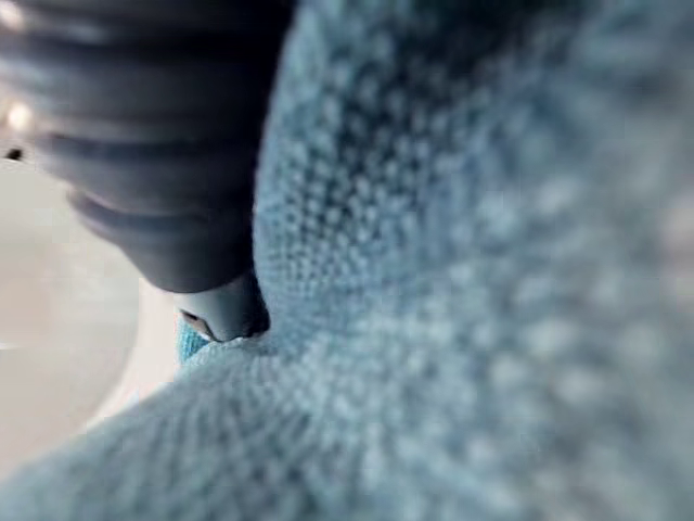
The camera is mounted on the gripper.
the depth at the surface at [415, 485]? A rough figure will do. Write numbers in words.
four centimetres
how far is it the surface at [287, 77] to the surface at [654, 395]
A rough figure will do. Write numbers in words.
seven centimetres
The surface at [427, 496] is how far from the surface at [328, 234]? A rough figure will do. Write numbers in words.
four centimetres
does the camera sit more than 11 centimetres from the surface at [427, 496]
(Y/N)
N
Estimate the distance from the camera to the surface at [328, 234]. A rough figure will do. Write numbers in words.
six centimetres
